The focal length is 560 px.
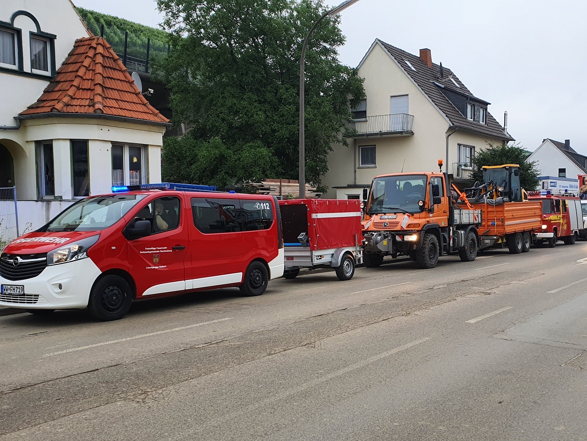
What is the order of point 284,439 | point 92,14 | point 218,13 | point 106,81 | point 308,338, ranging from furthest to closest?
point 92,14
point 218,13
point 106,81
point 308,338
point 284,439

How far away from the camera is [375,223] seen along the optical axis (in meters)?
16.4

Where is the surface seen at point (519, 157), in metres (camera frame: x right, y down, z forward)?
(14.19, -3.93, 35.34)

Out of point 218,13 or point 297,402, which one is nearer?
point 297,402

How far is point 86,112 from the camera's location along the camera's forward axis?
1680 cm

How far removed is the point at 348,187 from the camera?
1505 inches

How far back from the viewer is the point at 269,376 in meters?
5.61

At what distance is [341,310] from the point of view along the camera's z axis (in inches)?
370

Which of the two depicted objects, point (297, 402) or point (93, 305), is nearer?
point (297, 402)

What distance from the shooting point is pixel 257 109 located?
3122 cm

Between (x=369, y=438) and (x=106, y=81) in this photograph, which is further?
(x=106, y=81)

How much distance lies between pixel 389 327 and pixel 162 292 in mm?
3761

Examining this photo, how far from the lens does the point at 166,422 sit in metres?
4.39

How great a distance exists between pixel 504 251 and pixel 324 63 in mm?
15064

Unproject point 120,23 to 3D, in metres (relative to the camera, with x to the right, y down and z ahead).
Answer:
(-13.83, -15.78, 45.03)

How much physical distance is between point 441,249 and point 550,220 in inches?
465

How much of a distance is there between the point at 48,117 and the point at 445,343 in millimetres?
14165

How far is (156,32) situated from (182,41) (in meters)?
16.0

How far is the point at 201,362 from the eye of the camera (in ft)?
20.2

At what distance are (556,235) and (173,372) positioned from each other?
2559 centimetres

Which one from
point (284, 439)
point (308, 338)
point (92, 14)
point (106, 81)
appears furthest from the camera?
point (92, 14)

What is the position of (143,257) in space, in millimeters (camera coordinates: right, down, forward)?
(-2386, 580, 8938)

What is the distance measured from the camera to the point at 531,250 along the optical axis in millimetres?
26047
